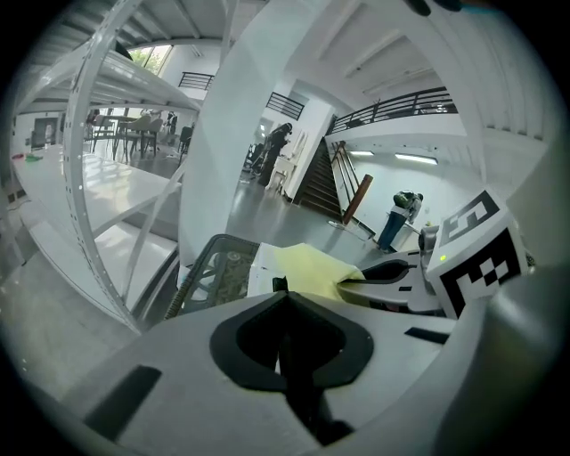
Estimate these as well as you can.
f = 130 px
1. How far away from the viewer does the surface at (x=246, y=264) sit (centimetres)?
The surface at (x=246, y=264) sits about 30.4 cm away.
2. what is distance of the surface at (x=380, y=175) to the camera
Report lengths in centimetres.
333.0 cm.
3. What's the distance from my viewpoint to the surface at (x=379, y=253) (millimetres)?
I'd estimate 2386 mm.
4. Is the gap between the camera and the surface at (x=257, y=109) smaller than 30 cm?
No
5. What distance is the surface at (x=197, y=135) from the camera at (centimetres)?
42.4 cm from the camera.
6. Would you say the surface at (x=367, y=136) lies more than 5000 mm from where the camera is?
No
